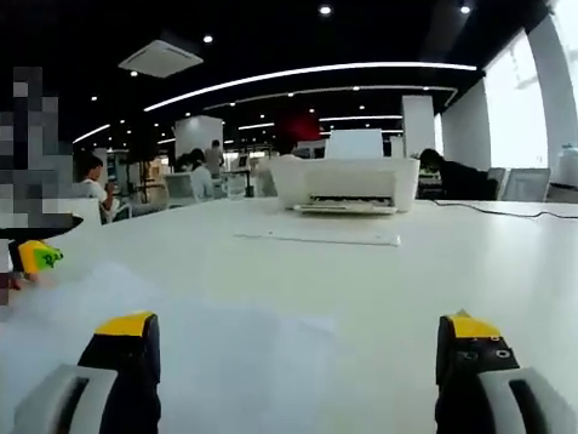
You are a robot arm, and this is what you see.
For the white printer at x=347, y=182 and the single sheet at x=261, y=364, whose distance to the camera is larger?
white printer

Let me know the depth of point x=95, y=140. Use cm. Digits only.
484.2

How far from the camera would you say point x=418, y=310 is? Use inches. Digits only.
7.6

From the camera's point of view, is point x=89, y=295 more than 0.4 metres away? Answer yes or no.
No.

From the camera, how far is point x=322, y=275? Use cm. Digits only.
28.8

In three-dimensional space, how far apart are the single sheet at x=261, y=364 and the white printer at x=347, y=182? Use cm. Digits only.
62.1

